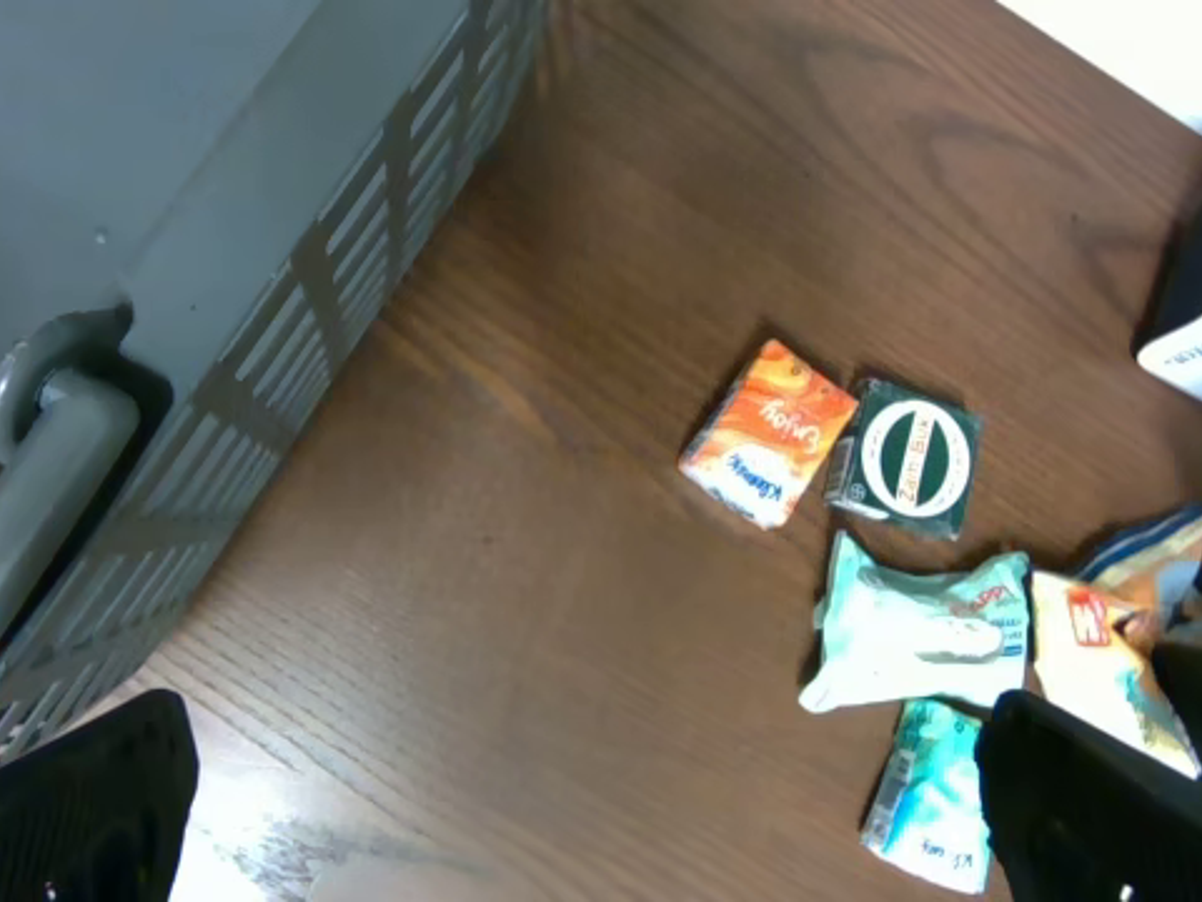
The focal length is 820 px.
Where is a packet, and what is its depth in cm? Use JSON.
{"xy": [927, 635], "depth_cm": 36.6}
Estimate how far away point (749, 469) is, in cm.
36.7
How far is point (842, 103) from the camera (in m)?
0.433
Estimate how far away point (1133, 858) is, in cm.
6.6
